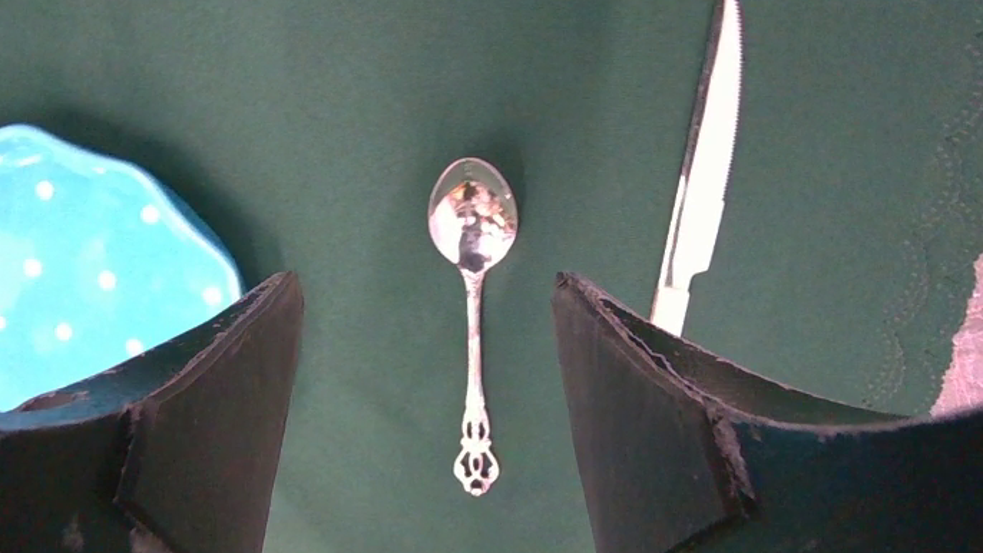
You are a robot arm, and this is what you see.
If one arm comes in from the left edge of the photo and another from the right, which arm is nearer to the plate at pixel (36, 264), left or right?
left
Pushing the plate at pixel (36, 264) rightward: does that bring it nearer the image centre?
yes
